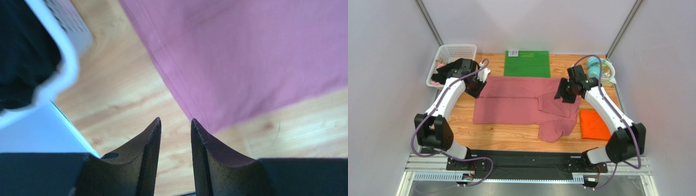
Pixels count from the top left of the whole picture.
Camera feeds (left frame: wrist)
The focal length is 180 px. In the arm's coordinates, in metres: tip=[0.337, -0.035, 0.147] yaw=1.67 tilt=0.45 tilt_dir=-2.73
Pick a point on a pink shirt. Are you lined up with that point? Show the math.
Pink shirt: pixel (253, 53)
Spot straight below the gripper: (189, 73)
Offset right in the image: about 0.089 m
Offset up in the image: about 0.034 m
Image right, in the arm's axes = (cos(yaw), sin(yaw)) = (cos(1.67), sin(1.67)) = (-0.099, 0.995)
Image up, in the arm's axes = (-sin(yaw), cos(yaw)) = (-0.995, -0.099)
Move = offset right * image right + offset up * image up = 0.089 * (-0.099, 0.995) + 0.034 * (-0.995, -0.099) = (-0.043, 0.085) m
Goal = tip + move = (0.337, -0.035) + (-0.043, 0.085) = (0.294, 0.050) m
Distance to move = sqrt((-0.043)^2 + 0.085^2) = 0.095 m
Lined up (within 0.02 m)? 0.095 >= 0.02, so no
